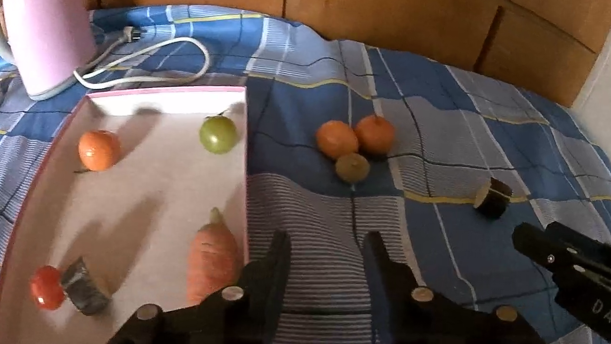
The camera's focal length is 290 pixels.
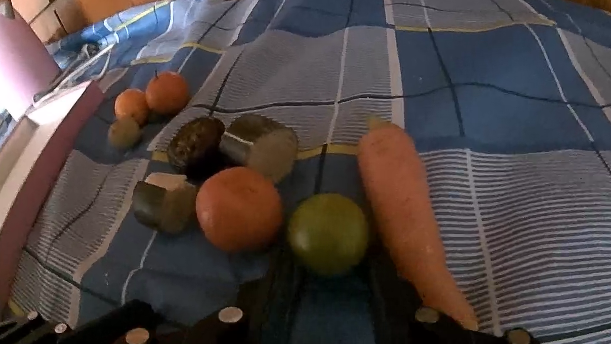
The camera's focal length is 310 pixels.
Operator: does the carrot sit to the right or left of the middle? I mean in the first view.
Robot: left
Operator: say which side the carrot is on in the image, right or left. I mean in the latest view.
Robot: right
